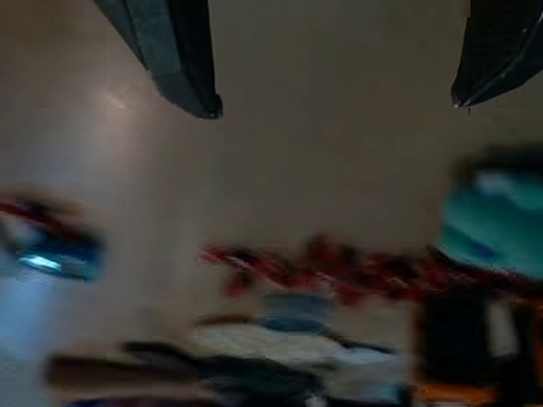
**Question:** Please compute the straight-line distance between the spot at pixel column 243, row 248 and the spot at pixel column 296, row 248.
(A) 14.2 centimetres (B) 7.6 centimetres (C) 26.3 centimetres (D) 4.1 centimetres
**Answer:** D

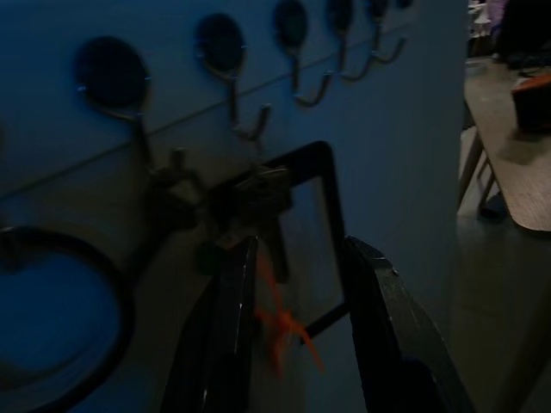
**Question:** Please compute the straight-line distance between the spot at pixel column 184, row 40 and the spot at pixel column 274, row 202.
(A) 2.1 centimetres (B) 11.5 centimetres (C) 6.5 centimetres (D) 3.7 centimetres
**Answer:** C

